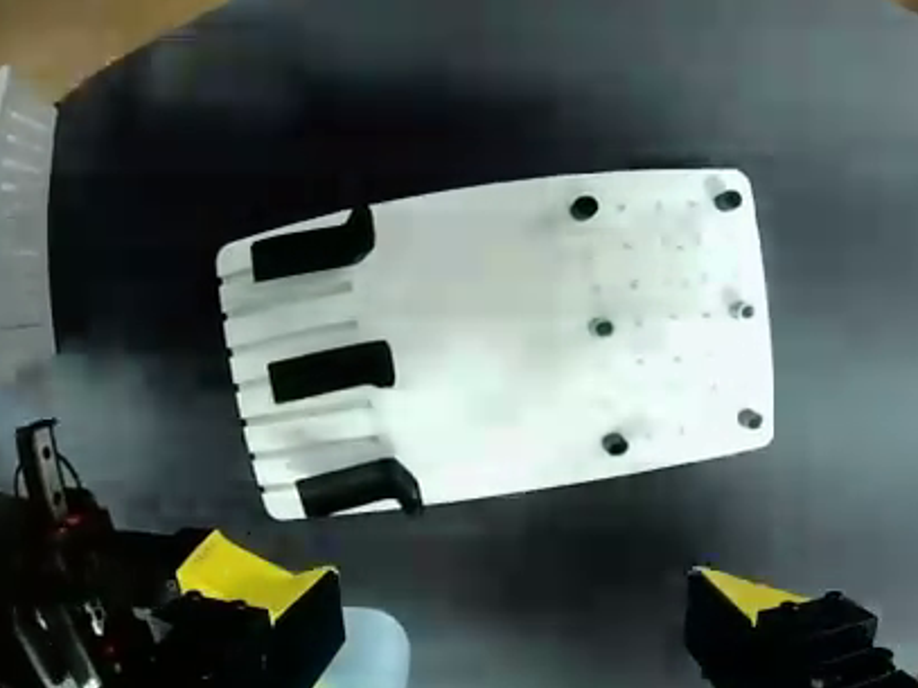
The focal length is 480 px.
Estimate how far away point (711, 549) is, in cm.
27.3
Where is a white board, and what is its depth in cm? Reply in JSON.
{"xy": [549, 334], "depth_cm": 23.5}
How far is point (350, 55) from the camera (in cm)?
20.1
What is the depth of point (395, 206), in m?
0.216
